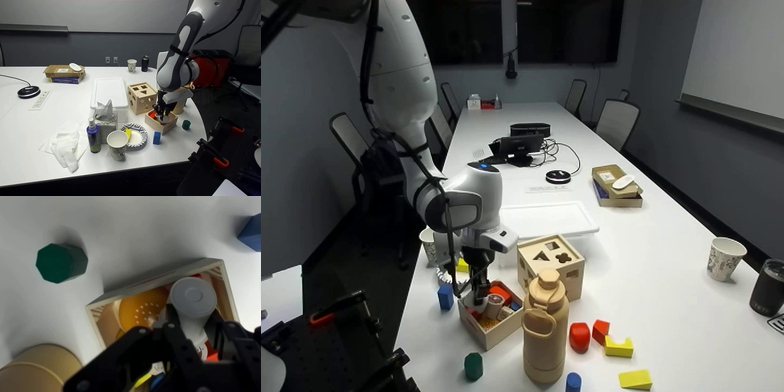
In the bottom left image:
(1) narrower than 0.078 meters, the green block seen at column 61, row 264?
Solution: yes
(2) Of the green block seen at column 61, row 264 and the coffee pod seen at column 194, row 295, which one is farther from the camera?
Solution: the green block
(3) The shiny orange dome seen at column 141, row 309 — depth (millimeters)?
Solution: 219 millimeters
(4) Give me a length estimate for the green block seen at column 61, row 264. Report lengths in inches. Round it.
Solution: 2 inches
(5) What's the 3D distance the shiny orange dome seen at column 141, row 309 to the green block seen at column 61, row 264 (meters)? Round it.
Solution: 0.09 meters
